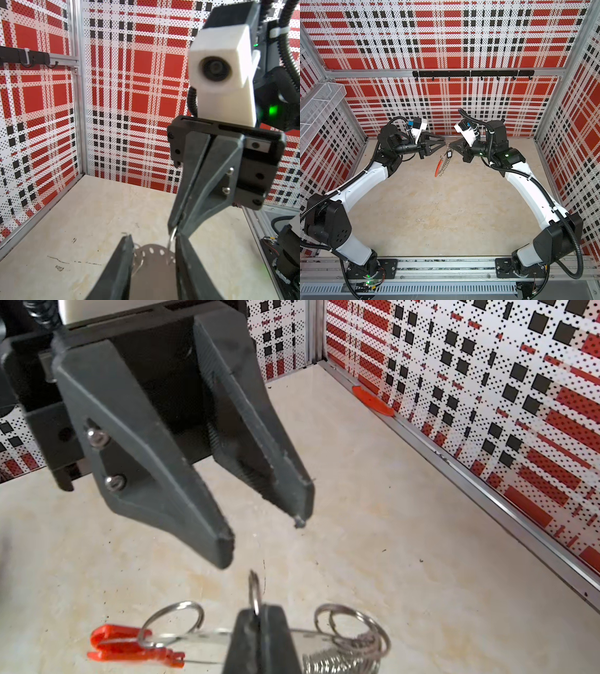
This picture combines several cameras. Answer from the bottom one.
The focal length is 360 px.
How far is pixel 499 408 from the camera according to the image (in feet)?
1.829

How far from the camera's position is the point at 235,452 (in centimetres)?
15.1

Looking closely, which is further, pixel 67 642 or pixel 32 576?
pixel 32 576

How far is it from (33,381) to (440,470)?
0.607 metres

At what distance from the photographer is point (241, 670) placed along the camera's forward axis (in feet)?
0.250

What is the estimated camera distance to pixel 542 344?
0.462 metres

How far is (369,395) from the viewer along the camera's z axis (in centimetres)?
76.7

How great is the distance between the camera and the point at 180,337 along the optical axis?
0.129 metres

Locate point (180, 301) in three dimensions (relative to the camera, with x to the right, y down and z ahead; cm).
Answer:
(-5.0, -7.2, 13.6)

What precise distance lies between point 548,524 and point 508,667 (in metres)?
0.234

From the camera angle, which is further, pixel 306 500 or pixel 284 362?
pixel 284 362

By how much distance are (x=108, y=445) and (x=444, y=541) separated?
506 millimetres

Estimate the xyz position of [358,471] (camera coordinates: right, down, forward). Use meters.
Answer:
(0.095, -0.029, 0.621)

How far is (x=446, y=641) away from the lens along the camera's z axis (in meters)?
0.464

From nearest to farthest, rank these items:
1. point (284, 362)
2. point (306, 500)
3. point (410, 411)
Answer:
point (306, 500)
point (410, 411)
point (284, 362)

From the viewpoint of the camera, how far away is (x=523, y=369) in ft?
1.625

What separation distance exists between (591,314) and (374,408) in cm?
37.2

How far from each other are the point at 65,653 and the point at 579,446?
68.5 centimetres

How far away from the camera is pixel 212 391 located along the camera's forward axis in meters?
0.143

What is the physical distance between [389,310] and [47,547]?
68.8cm

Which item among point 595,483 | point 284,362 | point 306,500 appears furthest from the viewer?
point 284,362

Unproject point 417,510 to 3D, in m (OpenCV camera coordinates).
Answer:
(0.172, 0.028, 0.574)

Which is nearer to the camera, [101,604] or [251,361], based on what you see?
[251,361]
